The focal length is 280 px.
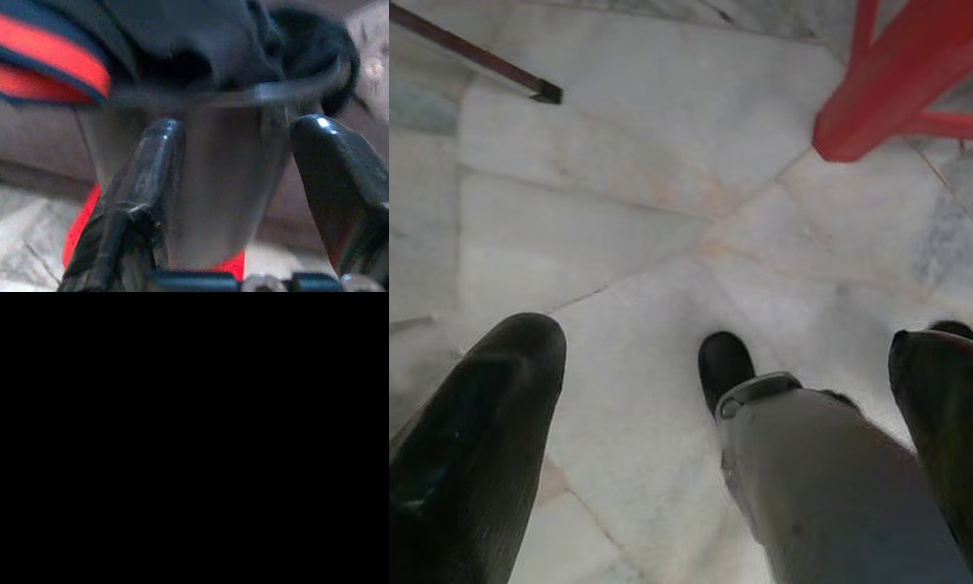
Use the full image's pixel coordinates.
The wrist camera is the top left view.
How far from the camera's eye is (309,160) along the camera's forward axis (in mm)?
86

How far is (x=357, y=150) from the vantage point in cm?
6.8

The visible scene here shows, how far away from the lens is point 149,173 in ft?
0.206

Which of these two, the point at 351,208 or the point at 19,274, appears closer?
the point at 351,208

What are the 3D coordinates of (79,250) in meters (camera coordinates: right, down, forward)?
(-0.024, 0.021, 0.059)

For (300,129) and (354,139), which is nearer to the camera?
(354,139)

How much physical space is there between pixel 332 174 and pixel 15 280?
0.923 metres

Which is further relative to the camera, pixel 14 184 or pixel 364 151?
pixel 14 184

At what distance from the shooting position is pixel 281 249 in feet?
2.865

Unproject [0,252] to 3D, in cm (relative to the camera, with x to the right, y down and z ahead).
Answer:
(-55.1, 30.3, 81.1)

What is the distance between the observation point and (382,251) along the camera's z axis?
60mm

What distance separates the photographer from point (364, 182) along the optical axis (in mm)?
60

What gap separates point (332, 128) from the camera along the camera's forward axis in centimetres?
7.9

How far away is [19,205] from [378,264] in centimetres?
108.9

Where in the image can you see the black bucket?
(220, 175)

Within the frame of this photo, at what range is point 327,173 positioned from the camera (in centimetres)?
7.3

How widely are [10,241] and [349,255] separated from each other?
1.000 meters

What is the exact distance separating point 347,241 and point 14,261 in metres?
0.954
